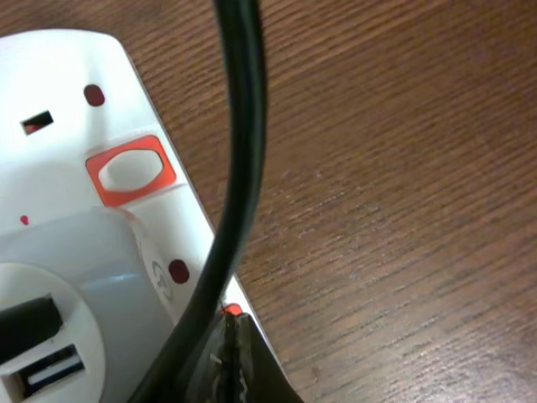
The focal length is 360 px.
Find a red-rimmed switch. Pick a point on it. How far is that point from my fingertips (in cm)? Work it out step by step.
Where the fingertips would meet: pixel (228, 333), depth ≈ 9.5 cm
Red-rimmed switch: pixel (132, 171), depth ≈ 10.1 cm
Ahead = object depth - fingertip depth = 10.1 - 9.5 = 0.6 cm
Right of the fingertips ≈ -2.7 cm
Down from the fingertips ≈ -4.3 cm
Straight-line distance = sqrt(ahead^2 + right^2 + down^2) = sqrt(0.6^2 + (-2.7)^2 + (-4.3)^2) = 5.1 cm
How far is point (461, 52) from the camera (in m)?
0.130
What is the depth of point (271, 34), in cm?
12.9
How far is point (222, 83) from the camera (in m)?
0.128
